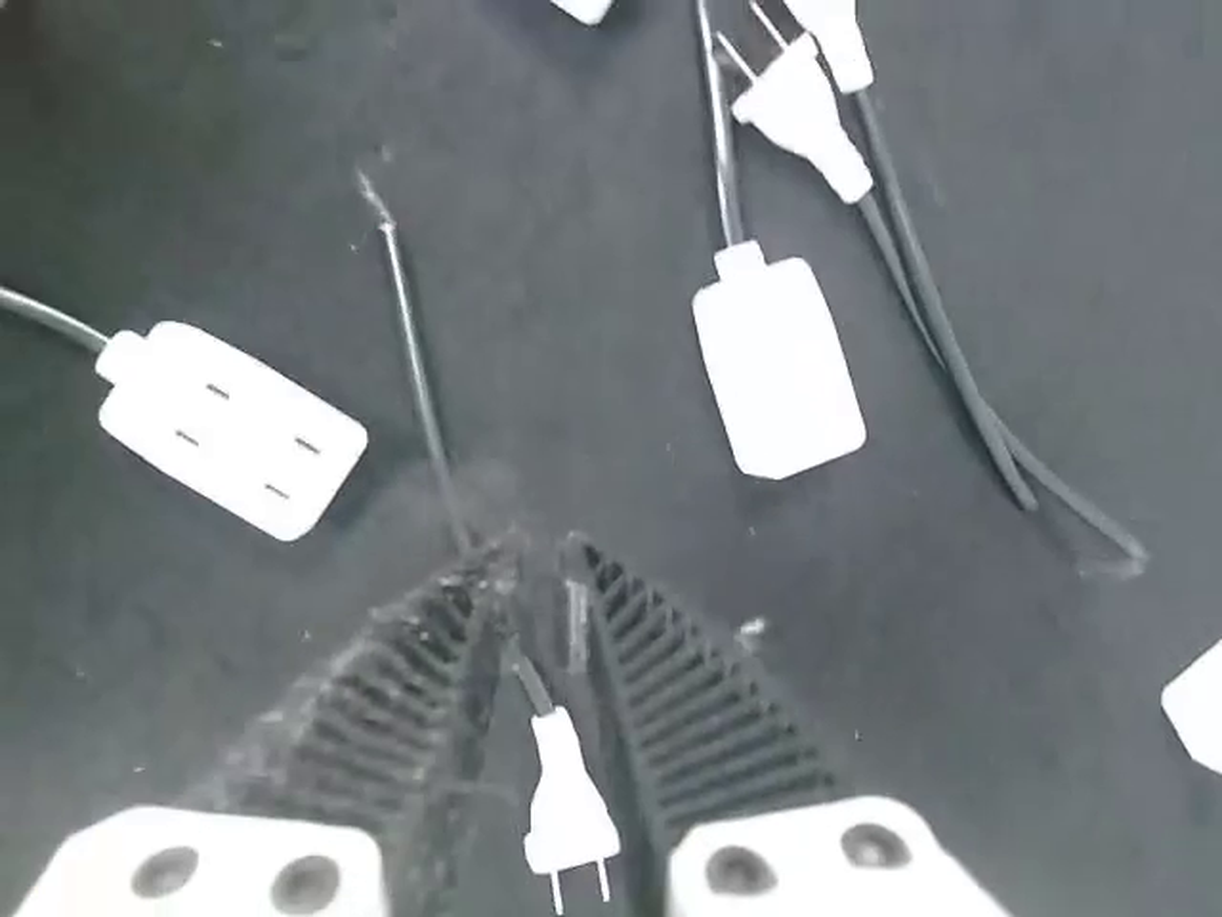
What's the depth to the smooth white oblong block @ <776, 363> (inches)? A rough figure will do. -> 9 inches
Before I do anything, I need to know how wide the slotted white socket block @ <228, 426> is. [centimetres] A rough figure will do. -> 3 centimetres
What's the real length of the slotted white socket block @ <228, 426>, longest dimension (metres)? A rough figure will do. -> 0.06 metres
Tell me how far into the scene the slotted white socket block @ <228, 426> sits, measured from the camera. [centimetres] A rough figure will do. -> 19 centimetres
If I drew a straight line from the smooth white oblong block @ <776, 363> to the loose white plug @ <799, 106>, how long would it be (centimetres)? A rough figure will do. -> 6 centimetres
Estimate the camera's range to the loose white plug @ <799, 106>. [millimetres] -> 216 millimetres
